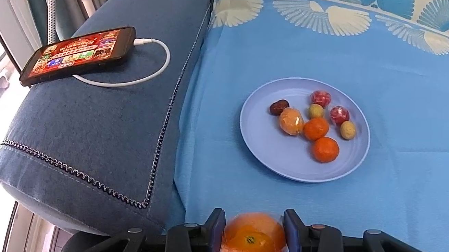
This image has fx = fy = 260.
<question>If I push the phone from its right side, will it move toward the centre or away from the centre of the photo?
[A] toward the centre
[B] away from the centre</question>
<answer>[B]</answer>
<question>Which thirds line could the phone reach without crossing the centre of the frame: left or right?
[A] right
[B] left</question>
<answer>[B]</answer>
